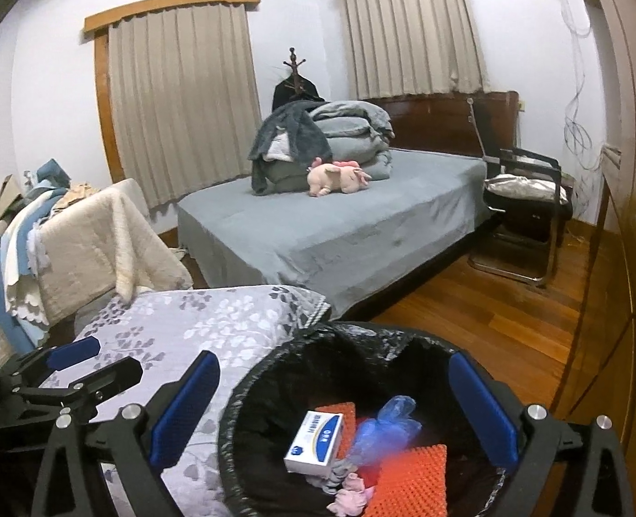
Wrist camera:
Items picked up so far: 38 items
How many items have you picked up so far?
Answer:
38 items
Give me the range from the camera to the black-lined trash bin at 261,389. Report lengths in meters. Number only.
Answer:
0.331
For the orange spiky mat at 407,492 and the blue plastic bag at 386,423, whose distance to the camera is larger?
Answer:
blue plastic bag
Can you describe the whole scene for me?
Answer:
You are in a bedroom with white walls, closed beige curtains and a wooden floor. A bed with grey-blue sheets holds a pile of bedding and a pink plush toy, with a black chair to its right and a heap of clothes and blankets off to the left. In front of you is a bin lined with a black bag, containing a small white and blue box, a blue plastic bag and some orange textured pieces.
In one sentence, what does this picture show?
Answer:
It shows a bedroom seen from behind gripper jaws with blue pads, with a black-lined bin holding a few items in front and a bed with folded bedding behind it.
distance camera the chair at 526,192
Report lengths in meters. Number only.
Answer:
1.050
